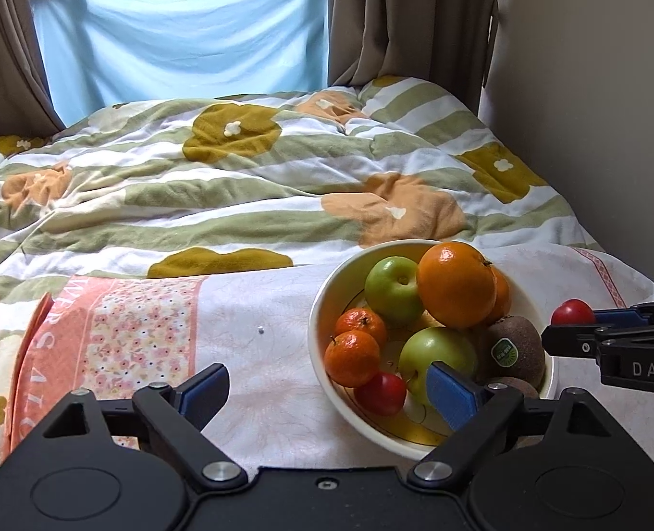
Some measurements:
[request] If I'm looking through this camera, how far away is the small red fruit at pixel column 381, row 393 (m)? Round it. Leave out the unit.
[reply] 0.22
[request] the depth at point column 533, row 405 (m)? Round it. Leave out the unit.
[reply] 0.09
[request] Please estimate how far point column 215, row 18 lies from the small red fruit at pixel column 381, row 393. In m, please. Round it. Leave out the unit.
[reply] 1.39
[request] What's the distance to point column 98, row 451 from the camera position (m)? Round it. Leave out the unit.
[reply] 0.06
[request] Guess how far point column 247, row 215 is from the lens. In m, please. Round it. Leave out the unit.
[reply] 0.65
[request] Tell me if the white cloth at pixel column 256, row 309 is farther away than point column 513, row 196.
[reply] no
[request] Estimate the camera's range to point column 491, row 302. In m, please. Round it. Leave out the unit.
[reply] 0.22
